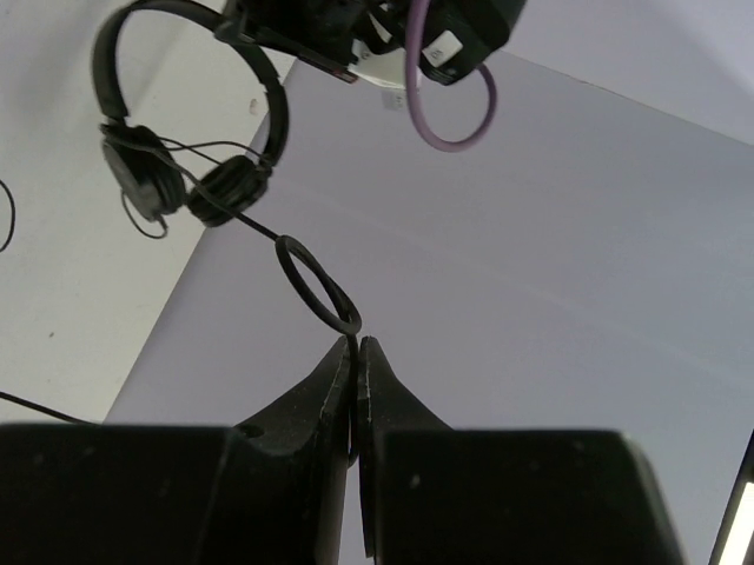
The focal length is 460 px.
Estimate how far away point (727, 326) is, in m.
0.763
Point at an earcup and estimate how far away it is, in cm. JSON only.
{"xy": [153, 185], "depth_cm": 33.6}
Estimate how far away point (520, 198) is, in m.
0.812
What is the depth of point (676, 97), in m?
0.760
